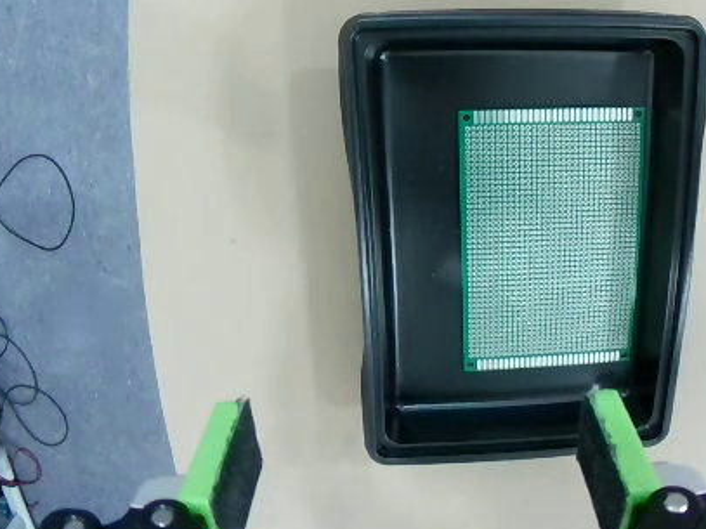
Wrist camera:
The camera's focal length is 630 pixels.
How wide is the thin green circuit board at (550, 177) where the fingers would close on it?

approx. 3.1 in

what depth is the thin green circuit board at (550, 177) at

approx. 10.1 in

